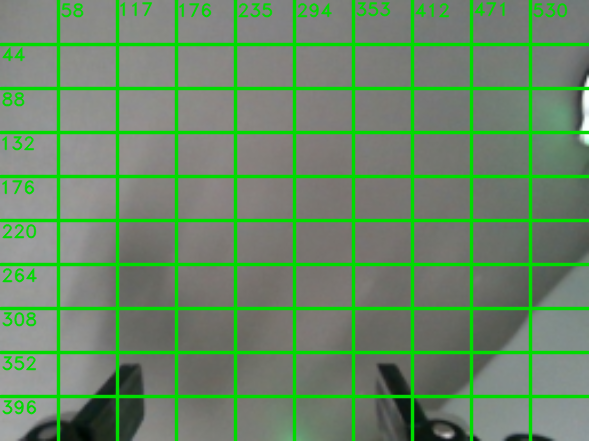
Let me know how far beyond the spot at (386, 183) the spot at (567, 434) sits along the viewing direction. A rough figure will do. It's 0.09 m deeper.
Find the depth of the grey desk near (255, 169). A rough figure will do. Somewhere near 0.54 m.
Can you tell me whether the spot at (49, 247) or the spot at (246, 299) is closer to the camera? The spot at (49, 247) is closer.
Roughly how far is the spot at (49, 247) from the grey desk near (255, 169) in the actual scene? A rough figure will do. ~0.29 m
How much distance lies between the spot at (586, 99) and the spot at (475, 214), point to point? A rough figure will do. About 0.21 m apart.
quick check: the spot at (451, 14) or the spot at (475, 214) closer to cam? The spot at (451, 14), by the look of it.
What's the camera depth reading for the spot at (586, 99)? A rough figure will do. Estimated at 0.58 m.
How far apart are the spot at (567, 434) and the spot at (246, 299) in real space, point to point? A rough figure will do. Around 0.58 m, point to point.
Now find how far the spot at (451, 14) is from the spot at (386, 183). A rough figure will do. Approximately 0.22 m.
